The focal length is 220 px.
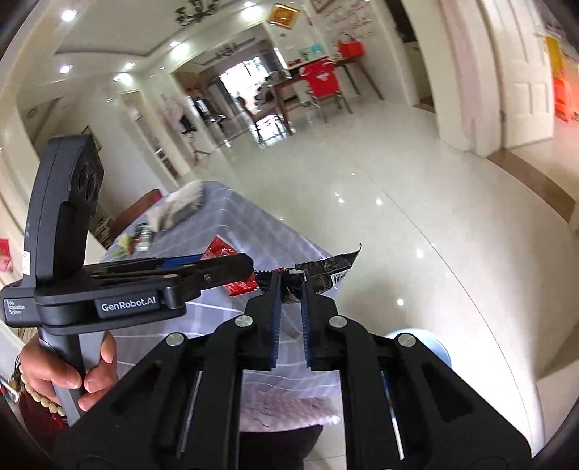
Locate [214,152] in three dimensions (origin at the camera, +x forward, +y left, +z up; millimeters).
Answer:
(4091, 1507, 1401)

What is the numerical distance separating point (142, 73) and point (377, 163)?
4.72m

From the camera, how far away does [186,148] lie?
398.7 cm

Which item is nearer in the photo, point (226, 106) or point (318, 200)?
point (318, 200)

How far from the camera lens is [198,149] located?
4.11m

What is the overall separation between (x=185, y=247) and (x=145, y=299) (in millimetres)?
230

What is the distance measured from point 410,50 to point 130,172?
159.19 inches

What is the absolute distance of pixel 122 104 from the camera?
233.0 cm

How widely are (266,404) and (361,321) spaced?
1.866 ft

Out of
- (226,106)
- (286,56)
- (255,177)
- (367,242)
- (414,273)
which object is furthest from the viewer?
(226,106)

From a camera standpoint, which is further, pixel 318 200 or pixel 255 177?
pixel 255 177

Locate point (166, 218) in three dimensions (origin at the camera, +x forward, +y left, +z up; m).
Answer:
(0.360, 0.224, 0.010)

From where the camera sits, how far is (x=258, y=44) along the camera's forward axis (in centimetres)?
368.2

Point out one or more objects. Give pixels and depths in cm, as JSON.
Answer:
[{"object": "dark wrapper", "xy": [326, 269], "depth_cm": 14.8}]

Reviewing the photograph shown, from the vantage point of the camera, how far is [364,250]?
1.01 metres

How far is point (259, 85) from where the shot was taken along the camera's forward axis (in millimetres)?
4206

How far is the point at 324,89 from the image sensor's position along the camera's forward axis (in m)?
2.36

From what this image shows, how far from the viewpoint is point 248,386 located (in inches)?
11.43
